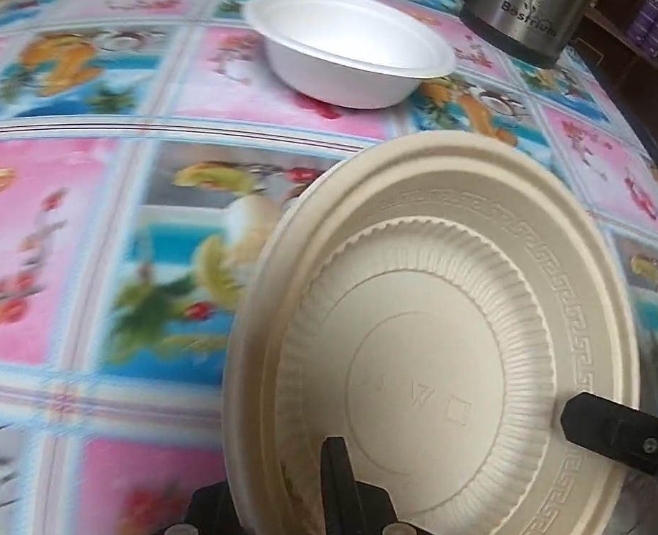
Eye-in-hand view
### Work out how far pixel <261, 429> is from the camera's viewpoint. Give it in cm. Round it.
about 9 cm

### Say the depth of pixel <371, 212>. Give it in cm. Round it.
about 12 cm

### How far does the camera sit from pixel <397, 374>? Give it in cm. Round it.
about 13 cm

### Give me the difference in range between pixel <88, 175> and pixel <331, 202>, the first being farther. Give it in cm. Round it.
about 9 cm

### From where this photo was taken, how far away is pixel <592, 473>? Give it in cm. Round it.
about 12 cm

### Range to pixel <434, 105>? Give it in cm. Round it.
about 29 cm

